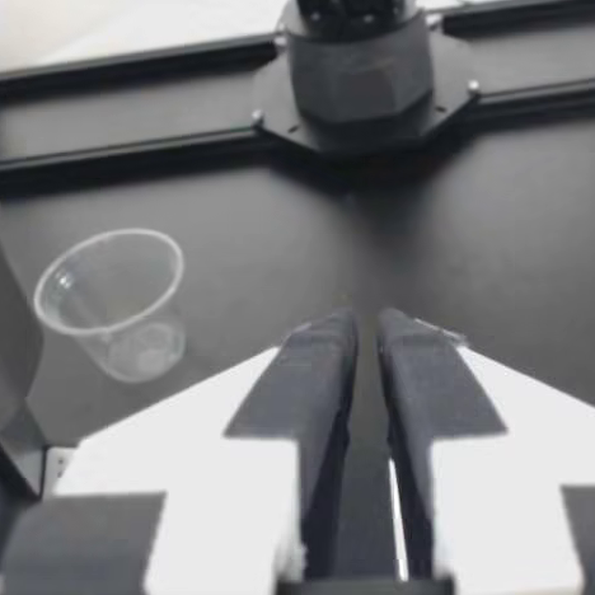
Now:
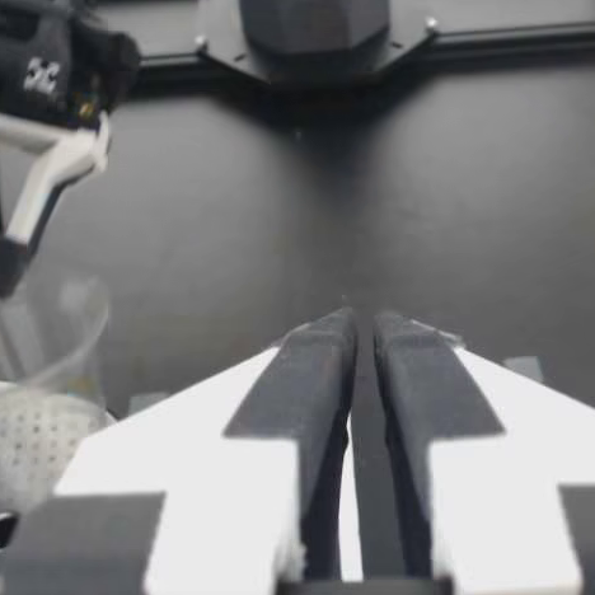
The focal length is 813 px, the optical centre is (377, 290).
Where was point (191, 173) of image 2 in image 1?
[252, 241]
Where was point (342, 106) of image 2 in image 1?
[391, 169]
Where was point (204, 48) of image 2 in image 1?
[260, 122]
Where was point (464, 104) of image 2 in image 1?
[508, 161]
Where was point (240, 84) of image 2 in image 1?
[295, 155]
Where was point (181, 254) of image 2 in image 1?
[245, 319]
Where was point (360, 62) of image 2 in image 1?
[406, 128]
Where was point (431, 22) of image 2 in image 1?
[473, 84]
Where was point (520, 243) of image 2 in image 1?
[566, 294]
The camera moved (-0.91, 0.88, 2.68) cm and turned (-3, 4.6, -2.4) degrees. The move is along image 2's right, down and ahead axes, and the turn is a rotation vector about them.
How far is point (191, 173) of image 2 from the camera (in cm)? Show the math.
Same point in image 1: (252, 241)
Lens distortion: small
With the camera's turn undone = (252, 241) rotated by (3, -4.6, 2.4) degrees = (187, 190)
Disparity in y = 190 - 173 = 17 px
Pixels from centre = 190 - 290 = -100 px
Depth = (focal length · move down - pixels from centre · move ahead) / disparity = (813 · 0.88 - (-100) · 2.68) / 17 = (715.44 - (-268)) / 17 = 983.44 / 17 = 57.8 cm
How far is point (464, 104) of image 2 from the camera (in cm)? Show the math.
Same point in image 1: (508, 161)
Lens distortion: small
With the camera's turn undone = (508, 161) rotated by (3, -4.6, 2.4) degrees = (449, 123)
Disparity in y = 123 - 104 = 19 px
Pixels from centre = 123 - 290 = -167 px
Depth = (focal length · move down - pixels from centre · move ahead) / disparity = (813 · 0.88 - (-167) · 2.68) / 19 = (715.44 - (-447.56)) / 19 = 1163 / 19 = 61.2 cm
